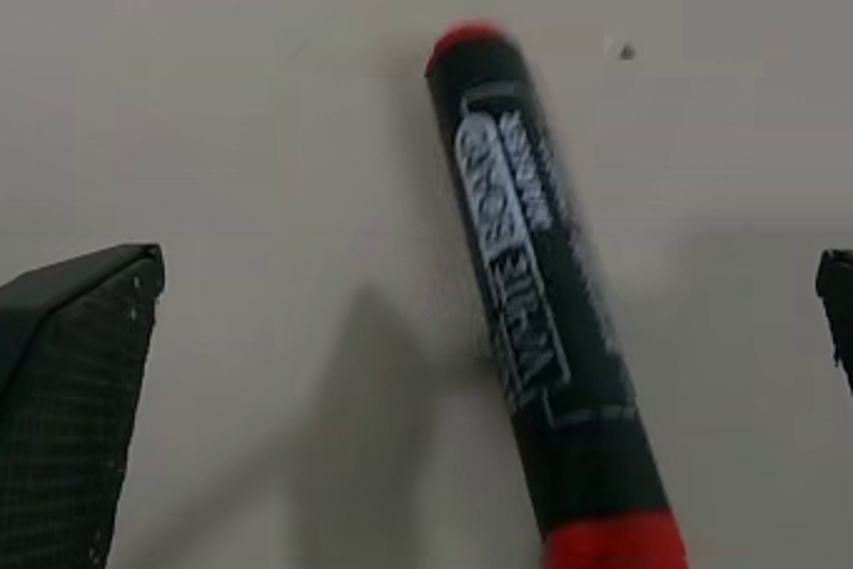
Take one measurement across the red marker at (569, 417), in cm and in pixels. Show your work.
Physical span ≈ 1.7 cm
Endpoints: (515, 433), (633, 399)
Span in pixels = √((633 − 515)² + (433 − 399)²) = 123 px
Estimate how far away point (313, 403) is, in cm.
14.8
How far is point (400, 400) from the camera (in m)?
0.146
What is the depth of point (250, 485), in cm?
14.1
